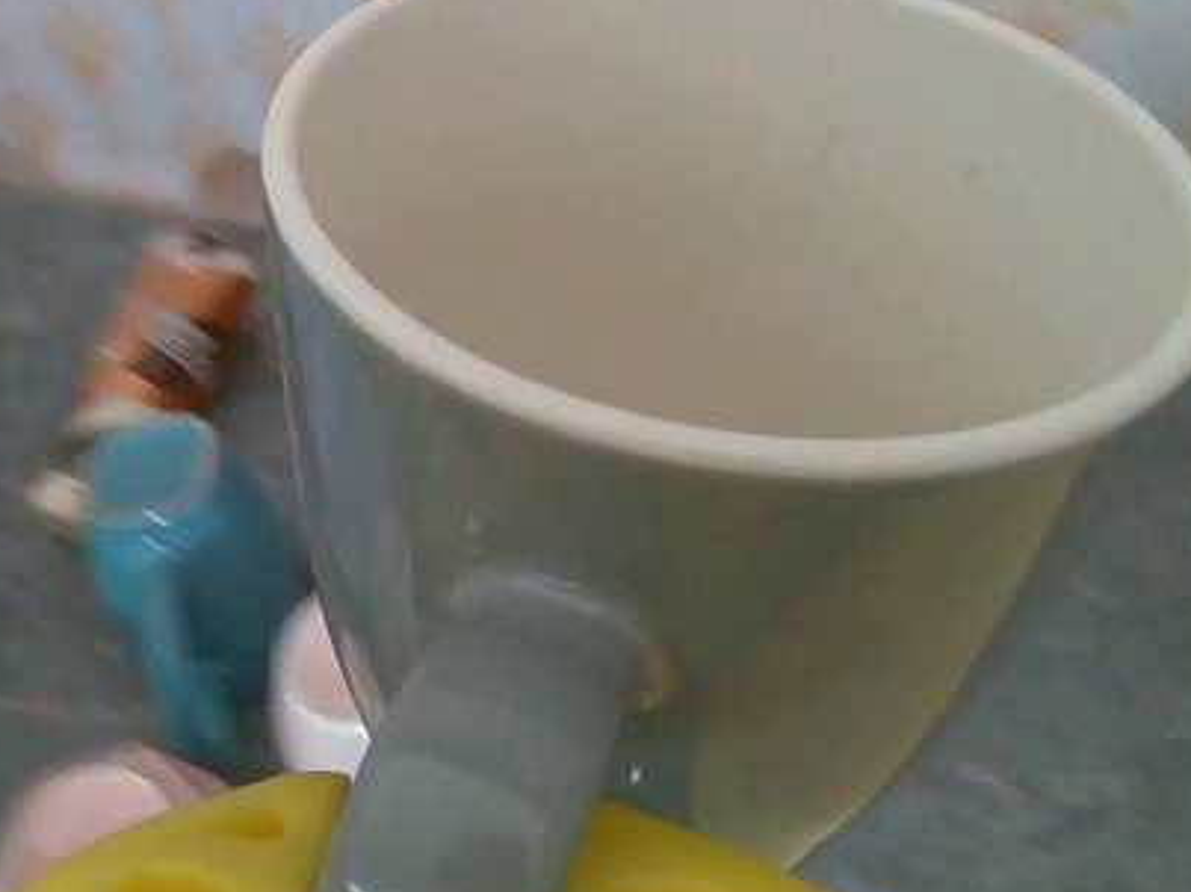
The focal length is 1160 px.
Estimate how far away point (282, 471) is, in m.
0.545
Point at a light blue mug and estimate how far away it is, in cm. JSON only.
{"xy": [193, 553], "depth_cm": 40.4}
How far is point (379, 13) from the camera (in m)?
0.118
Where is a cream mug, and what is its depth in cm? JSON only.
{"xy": [725, 290], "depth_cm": 14.4}
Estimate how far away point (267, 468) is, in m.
0.549
